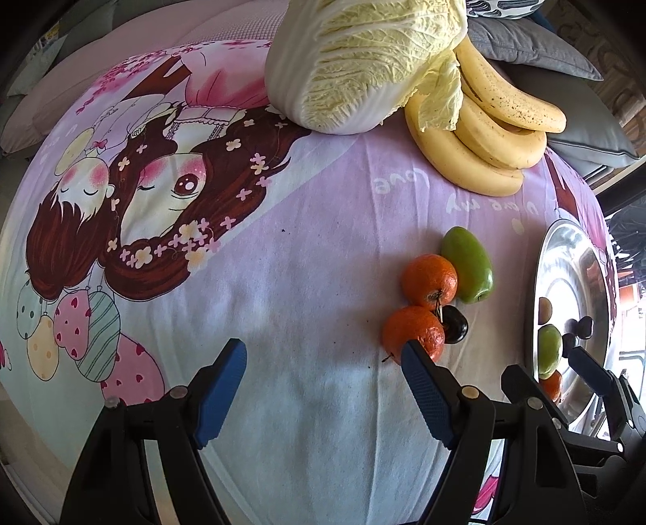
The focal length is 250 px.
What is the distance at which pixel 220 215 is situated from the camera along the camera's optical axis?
0.161m

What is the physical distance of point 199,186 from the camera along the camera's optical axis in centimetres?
16.4

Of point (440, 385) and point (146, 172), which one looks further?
point (146, 172)

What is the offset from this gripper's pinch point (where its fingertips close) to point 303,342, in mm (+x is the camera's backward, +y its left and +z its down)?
(-20, 12, 6)

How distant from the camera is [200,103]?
0.590 ft

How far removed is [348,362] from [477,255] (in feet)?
0.380

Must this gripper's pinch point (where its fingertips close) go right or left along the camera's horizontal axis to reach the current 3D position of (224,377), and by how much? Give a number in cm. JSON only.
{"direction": "left", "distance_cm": 3.8}

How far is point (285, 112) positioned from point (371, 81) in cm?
8.0

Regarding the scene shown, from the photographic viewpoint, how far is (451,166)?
0.175m

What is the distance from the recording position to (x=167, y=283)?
148 millimetres

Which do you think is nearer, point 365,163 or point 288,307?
point 288,307

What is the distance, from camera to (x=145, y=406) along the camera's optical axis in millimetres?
62

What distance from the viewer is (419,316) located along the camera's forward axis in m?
0.136

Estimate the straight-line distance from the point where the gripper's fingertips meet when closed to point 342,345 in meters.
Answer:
0.027

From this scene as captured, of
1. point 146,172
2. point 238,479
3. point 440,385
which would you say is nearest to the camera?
point 440,385

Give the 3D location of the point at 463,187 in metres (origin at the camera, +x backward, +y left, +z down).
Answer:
(-0.193, -0.133, -0.084)

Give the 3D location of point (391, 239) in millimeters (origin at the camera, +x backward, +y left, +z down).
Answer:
(-169, -49, -27)

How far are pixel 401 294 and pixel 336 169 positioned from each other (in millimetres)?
105

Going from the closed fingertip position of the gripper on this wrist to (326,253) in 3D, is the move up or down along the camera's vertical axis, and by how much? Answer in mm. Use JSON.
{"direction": "up", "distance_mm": 51}

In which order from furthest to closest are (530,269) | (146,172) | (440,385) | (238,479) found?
(530,269) > (146,172) > (238,479) > (440,385)

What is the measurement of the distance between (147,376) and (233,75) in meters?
0.306

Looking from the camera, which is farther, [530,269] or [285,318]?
[530,269]

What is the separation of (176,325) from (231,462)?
0.101 metres

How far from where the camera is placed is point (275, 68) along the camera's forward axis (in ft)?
0.396

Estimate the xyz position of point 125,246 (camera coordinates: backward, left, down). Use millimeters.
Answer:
(-149, 155, -25)

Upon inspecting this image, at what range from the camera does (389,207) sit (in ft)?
0.570

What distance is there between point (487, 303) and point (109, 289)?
0.303 meters
